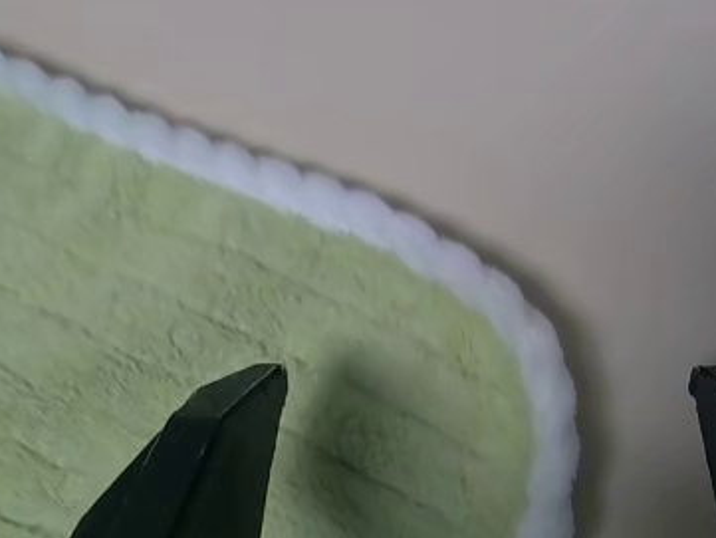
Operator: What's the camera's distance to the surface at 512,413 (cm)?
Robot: approximately 14 cm
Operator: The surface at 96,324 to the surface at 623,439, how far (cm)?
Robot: approximately 11 cm
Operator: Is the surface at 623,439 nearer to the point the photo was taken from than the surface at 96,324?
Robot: yep
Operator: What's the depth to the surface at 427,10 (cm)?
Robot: approximately 16 cm
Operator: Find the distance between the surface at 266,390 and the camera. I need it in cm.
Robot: approximately 12 cm
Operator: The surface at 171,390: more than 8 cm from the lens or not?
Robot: yep
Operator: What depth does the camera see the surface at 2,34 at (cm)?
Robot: approximately 18 cm
